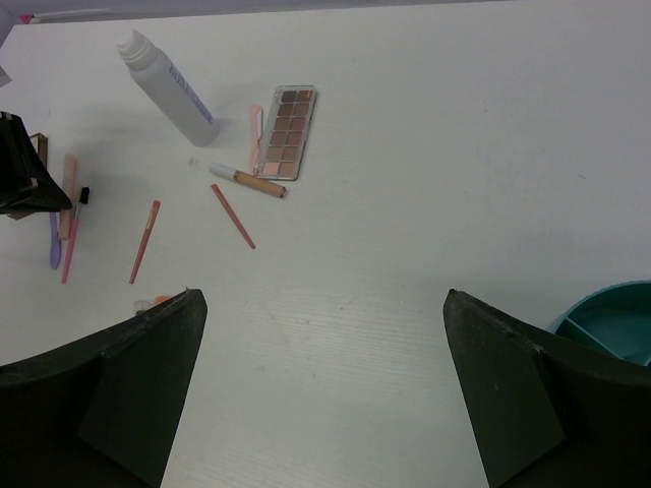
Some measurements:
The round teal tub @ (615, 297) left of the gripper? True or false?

False

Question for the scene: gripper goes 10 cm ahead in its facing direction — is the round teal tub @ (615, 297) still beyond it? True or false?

False

